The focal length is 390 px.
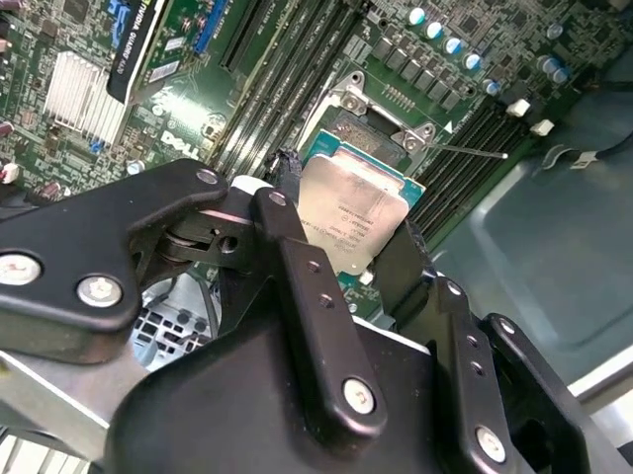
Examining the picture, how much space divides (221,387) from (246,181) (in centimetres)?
7.6

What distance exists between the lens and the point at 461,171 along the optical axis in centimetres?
26.0

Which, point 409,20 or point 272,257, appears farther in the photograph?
point 409,20

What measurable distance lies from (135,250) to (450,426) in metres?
0.07

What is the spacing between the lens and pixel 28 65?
0.24 m

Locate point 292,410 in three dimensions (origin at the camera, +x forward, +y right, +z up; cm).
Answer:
(6.4, -0.4, -2.9)

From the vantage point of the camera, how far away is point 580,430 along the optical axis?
87mm

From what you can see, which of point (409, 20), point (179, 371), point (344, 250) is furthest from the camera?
point (409, 20)

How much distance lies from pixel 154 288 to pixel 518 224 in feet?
0.93

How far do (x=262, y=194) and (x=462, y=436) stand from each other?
0.08 metres

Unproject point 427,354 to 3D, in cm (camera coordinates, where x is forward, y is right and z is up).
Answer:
(9.6, 2.8, -2.9)

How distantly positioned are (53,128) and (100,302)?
0.821 ft

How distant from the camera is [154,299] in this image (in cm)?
33.6

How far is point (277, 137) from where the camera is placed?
25.2 cm

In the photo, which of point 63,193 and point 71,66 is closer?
point 71,66

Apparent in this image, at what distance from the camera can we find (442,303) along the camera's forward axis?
11.2 centimetres

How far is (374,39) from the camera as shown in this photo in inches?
8.76

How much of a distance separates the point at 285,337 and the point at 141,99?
169 millimetres

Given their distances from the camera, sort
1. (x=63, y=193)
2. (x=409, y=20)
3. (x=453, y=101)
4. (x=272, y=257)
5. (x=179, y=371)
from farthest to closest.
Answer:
(x=63, y=193) → (x=453, y=101) → (x=409, y=20) → (x=272, y=257) → (x=179, y=371)

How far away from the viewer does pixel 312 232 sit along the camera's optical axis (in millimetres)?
153

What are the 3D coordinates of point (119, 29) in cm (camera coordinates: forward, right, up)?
(21.2, -10.7, 11.2)

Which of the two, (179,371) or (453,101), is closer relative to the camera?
(179,371)

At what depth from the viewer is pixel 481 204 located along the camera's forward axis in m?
0.27
